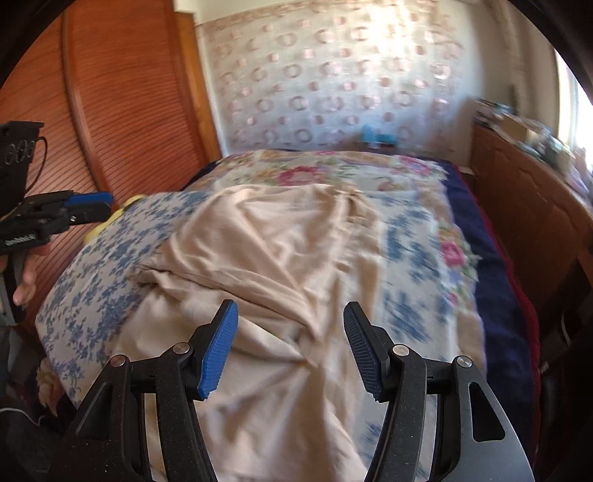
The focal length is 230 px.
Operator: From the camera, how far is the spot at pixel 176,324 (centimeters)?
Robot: Around 19.3 centimeters
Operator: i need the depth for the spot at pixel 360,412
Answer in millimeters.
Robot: Around 130 millimeters
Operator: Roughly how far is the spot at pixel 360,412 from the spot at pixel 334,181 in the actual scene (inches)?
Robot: Around 39.7 inches
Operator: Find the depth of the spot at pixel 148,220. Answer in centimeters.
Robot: Around 41.1 centimeters
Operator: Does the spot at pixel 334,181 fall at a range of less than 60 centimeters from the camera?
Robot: No
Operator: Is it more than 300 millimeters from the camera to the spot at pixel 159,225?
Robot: Yes
